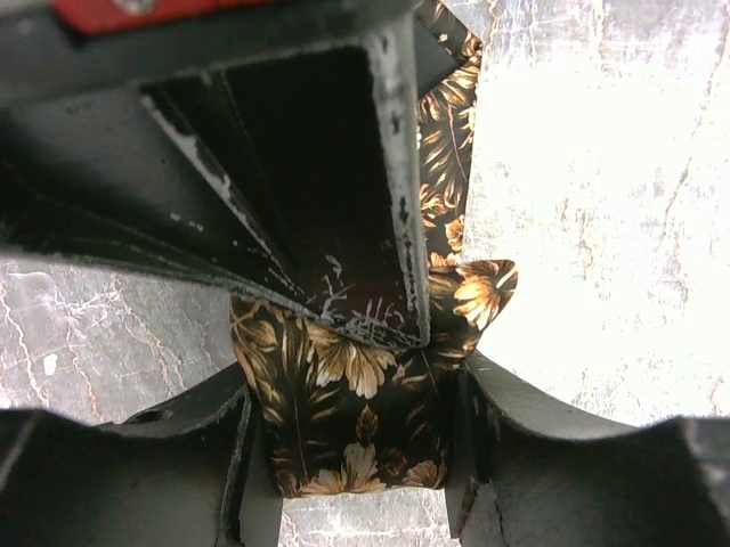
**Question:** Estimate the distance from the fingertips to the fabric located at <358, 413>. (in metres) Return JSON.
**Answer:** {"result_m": 0.046}

